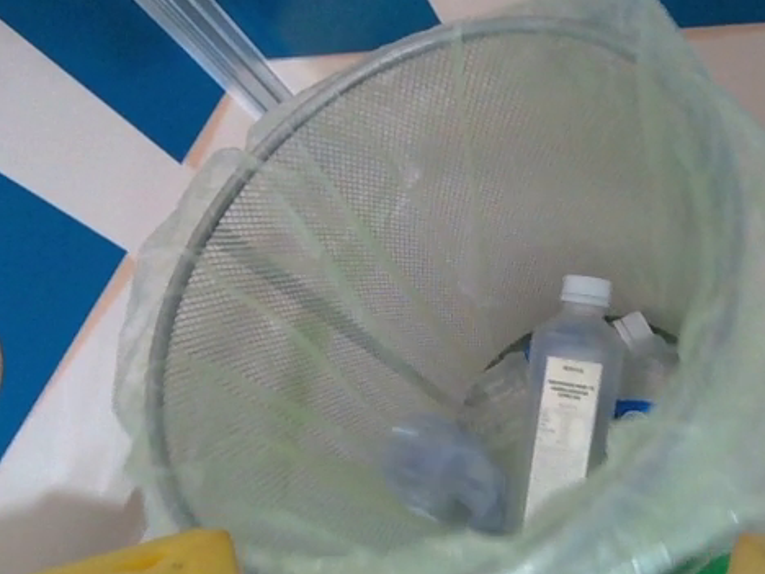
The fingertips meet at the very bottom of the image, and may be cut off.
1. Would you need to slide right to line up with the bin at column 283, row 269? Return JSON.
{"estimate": false}
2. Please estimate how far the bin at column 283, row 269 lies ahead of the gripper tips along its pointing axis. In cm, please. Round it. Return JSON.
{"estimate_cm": 27}
